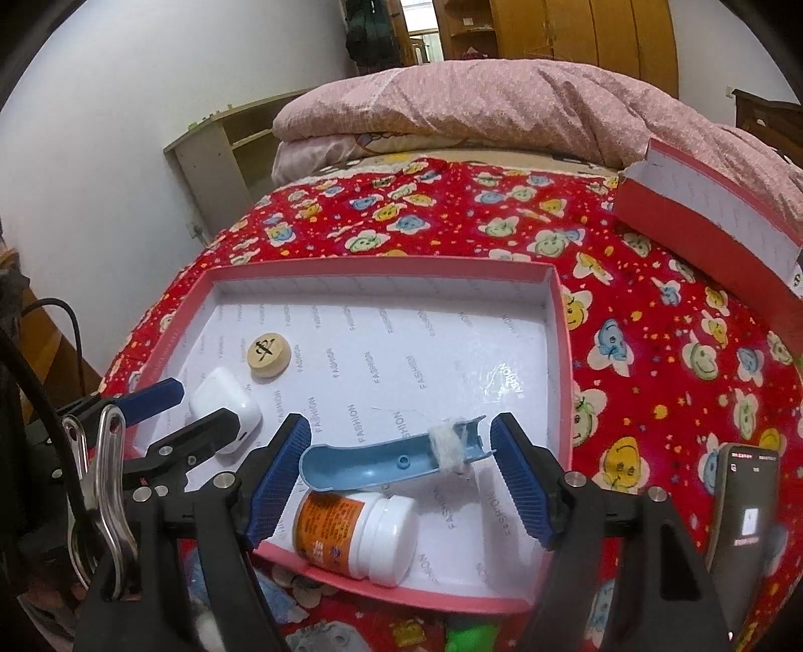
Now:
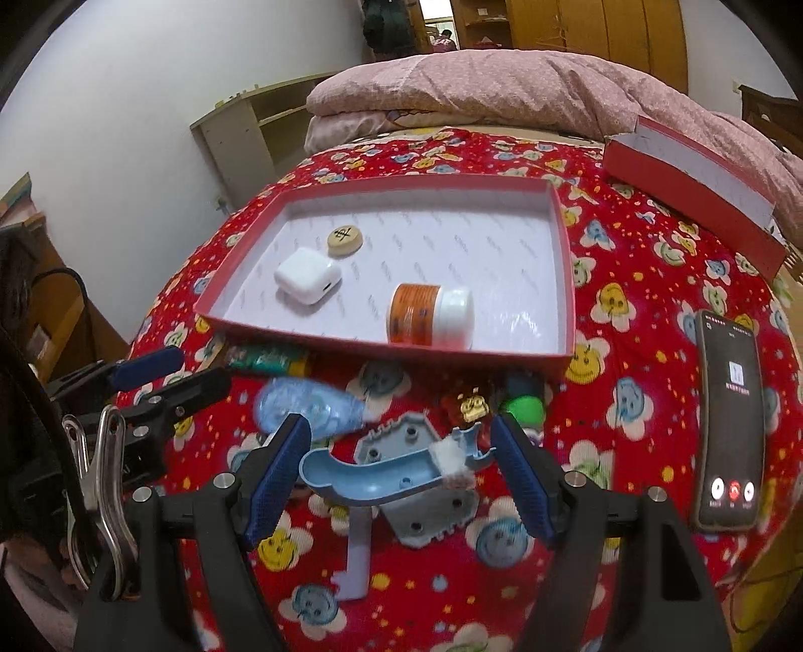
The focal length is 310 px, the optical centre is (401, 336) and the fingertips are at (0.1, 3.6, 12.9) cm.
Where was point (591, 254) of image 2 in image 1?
[601, 384]
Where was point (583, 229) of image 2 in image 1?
[593, 336]
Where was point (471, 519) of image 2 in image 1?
out of view
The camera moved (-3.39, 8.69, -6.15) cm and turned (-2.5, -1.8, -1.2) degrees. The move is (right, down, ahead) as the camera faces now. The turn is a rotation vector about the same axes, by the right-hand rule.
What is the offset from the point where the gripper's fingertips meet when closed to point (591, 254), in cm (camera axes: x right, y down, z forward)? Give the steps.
In image 1: (601, 384)
Lens distortion: too large to triangulate
Depth ≈ 20.5 cm
Right of the camera ≈ 15.0 cm
Down from the camera ≈ -6.5 cm
From the fingertips = (right, down, depth) − fingertips = (15.0, -6.5, 20.5) − (0.1, 3.6, 12.9) = (14.9, -10.1, 7.6) cm
Is that point where the fingertips would close? no
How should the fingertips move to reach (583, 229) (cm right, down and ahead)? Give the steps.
In image 1: (593, 336)
Lens distortion: too large to triangulate
Depth ≈ 22.1 cm
Right of the camera ≈ 15.6 cm
Down from the camera ≈ -9.2 cm
From the fingertips = (right, down, depth) − fingertips = (15.6, -9.2, 22.1) − (0.1, 3.6, 12.9) = (15.5, -12.8, 9.2) cm
Is that point where the fingertips would close? no
